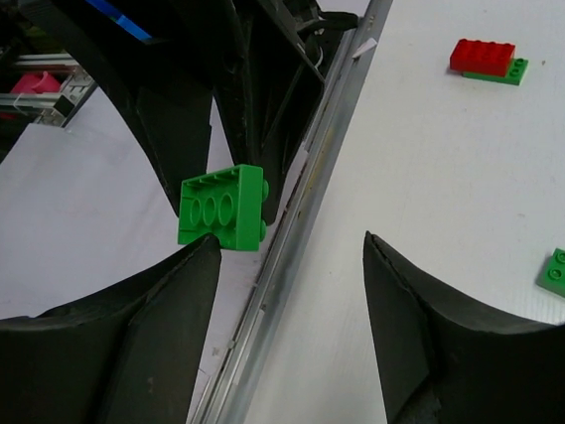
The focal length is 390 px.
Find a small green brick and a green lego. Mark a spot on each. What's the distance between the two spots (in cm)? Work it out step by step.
Small green brick: at (517, 68), depth ≈ 43.9 cm
Green lego: at (221, 202), depth ≈ 15.9 cm
Offset across the image ≈ 31.4 cm
Depth offset = 43.9 − 15.9 = 28.0 cm
Straight-line distance = √(offset across the image² + depth offset²) = √(31.4² + 28.0²) = 42.1 cm
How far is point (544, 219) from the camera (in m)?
0.358
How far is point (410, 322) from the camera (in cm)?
8.2
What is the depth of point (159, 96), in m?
0.194
